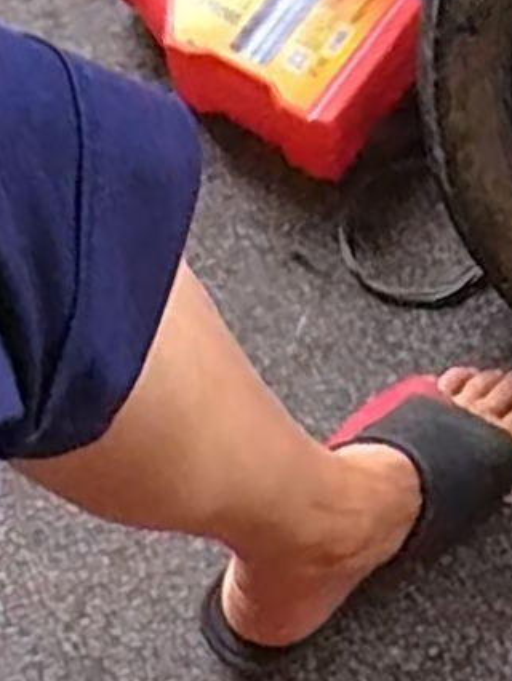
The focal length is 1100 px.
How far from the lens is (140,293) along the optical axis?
0.317m

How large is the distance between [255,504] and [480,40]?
0.280m

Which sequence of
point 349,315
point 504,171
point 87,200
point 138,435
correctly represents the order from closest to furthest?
point 87,200, point 138,435, point 504,171, point 349,315

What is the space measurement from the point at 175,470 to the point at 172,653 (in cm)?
26.2

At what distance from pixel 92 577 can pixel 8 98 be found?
0.420m

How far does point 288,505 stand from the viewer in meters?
0.467

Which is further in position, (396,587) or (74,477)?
(396,587)

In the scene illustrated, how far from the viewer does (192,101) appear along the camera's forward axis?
0.721m

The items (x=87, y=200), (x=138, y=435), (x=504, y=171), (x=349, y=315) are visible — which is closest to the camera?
(x=87, y=200)

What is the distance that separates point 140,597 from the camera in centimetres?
63.1

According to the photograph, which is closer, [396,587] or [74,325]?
[74,325]

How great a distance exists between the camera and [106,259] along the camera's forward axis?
29.9 centimetres

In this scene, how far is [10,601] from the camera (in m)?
0.637

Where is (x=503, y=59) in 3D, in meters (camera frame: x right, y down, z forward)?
(0.128, -0.144, 0.575)

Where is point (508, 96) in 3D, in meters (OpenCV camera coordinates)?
(0.131, -0.127, 0.579)

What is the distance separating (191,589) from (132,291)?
1.163 feet

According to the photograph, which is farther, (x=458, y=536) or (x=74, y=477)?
(x=458, y=536)

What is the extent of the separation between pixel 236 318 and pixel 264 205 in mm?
83

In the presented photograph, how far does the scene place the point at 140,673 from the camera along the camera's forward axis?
0.613m

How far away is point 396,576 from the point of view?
2.046 feet

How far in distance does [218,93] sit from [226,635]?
344mm

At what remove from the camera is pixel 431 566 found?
623 mm

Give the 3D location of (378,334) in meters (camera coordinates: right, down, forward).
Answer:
(0.076, -0.003, 0.684)
